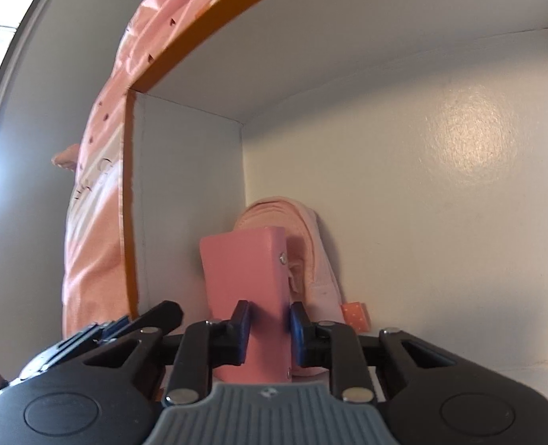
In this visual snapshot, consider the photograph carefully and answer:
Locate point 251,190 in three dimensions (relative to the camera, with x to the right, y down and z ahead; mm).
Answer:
(-19, -27, 248)

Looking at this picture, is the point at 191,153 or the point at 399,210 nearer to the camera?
the point at 399,210

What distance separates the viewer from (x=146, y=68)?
15.8 centimetres

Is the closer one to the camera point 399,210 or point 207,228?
point 399,210

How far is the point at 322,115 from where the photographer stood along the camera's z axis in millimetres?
199

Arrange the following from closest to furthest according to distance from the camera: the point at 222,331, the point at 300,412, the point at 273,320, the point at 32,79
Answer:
the point at 300,412, the point at 222,331, the point at 273,320, the point at 32,79

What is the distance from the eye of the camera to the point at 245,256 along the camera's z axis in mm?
151

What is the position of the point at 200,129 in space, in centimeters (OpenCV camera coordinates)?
(-5.8, -7.4, 22.1)

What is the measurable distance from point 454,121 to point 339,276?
0.410 ft

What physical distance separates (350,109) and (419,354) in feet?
0.53

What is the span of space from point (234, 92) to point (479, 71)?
17.0 cm

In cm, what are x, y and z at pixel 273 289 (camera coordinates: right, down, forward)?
(0.0, 3.2, 13.8)

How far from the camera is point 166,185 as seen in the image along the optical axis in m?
0.20

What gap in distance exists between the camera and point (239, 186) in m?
0.25

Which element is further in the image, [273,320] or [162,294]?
[162,294]

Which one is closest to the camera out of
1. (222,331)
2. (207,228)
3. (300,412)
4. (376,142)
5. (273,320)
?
(300,412)

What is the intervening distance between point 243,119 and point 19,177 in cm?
107.5

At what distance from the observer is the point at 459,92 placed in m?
0.14

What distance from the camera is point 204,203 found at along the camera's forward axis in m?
0.22

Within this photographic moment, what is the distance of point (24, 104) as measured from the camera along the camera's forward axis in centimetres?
74.9

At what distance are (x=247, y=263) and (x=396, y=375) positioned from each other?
99 millimetres

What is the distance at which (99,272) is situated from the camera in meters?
0.24

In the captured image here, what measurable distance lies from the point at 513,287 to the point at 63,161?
66.9cm
